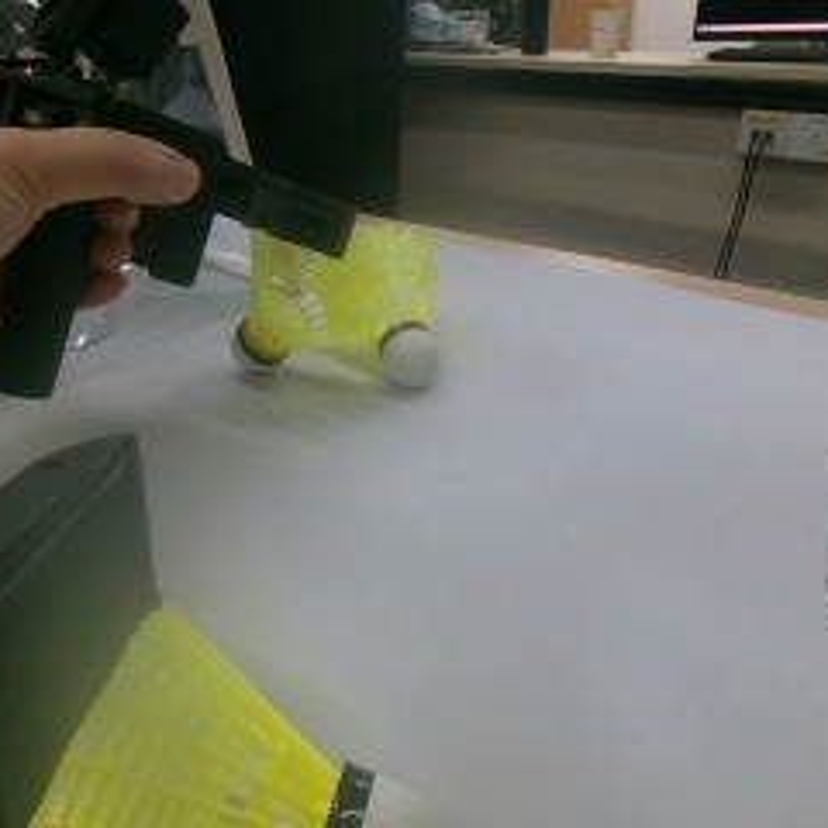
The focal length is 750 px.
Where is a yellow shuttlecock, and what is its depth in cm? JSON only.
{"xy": [357, 301], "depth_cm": 34.0}
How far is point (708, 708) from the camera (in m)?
0.18
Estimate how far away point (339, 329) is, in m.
0.34
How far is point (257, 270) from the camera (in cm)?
32.6
